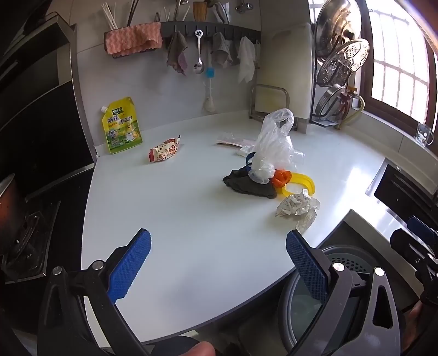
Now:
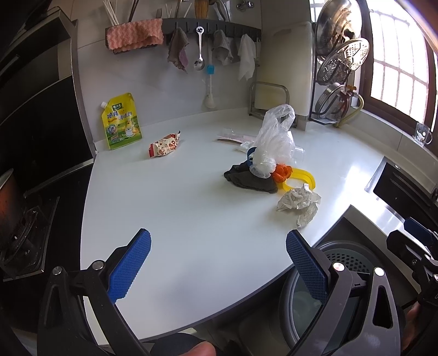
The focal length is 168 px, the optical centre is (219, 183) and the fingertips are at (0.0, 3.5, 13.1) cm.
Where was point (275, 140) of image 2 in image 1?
[274, 145]
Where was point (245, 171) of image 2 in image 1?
[244, 176]
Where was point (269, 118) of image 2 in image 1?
[268, 122]
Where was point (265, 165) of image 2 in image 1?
[264, 171]
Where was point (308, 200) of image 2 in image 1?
[307, 206]
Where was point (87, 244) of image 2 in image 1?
[88, 246]
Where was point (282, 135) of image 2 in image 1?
[281, 141]
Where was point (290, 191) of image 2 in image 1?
[289, 197]
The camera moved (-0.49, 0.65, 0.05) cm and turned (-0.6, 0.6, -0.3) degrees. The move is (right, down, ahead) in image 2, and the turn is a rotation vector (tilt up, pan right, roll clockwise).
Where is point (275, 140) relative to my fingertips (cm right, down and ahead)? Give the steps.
In image 1: (274, 145)
Lens distortion: small
With the camera's turn undone = (274, 145) rotated by (0.6, -0.6, 0.3) degrees = (272, 144)
Parallax in y = 144 − 140 = 4 px, too small to triangulate
Estimated depth ≈ 25.5 cm
Right of the camera ≈ 9.1 cm
Down from the camera ≈ -6.9 cm
Offset = (right, down, depth) − fingertips = (9.1, -6.9, 25.5) − (0.0, 3.5, 13.1) = (9.1, -10.4, 12.4) cm
Is that point where the fingertips would close? no
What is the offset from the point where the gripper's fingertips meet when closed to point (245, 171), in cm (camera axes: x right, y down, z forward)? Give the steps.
In image 1: (244, 176)
Lens distortion: small
With the camera's turn undone = (244, 176) rotated by (0.6, -0.6, 0.3) degrees = (242, 174)
Parallax in x = 242 − 245 = -3 px, too small to triangulate
Estimated depth ≈ 31.5 cm
Right of the camera = (x − centre x) × depth ÷ focal length = (245 − 219) × 31.5 ÷ 168 = 4.9 cm
Down from the camera = (y − centre y) × depth ÷ focal length = (171 − 183) × 31.5 ÷ 168 = -2.2 cm
Offset = (right, down, depth) − fingertips = (4.9, -2.2, 31.5) − (0.0, 3.5, 13.1) = (4.9, -5.7, 18.4) cm
Is that point where the fingertips would close? no
